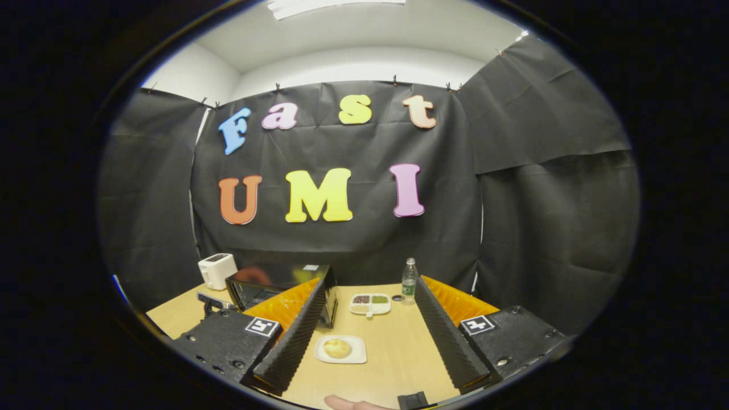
(1) i need the depth for the oven near <267, 287>
In cm, please. A rough figure will do. Spell it out.
Solution: Forty-five centimetres
(2) What is the distance between the bottle near <409, 280> and the compartment dish near <370, 303>, measured point to point? In cm, please. A rough figure will do. Spell it out.
Solution: Twenty centimetres
(3) Estimate how far from the lens the bottle near <409, 280> is. In cm, please. A rough figure will do. Spell it out.
Solution: Sixty-two centimetres
(4) Need depth of the compartment dish near <370, 303> from the camera. In cm, please. A rough figure will do. Spell it out.
Solution: Sixty-five centimetres
(5) I want to know how far the surface at <472, 137> is from the camera. In cm, please. A rough figure will do. Spell it out.
Solution: Ninety-two centimetres
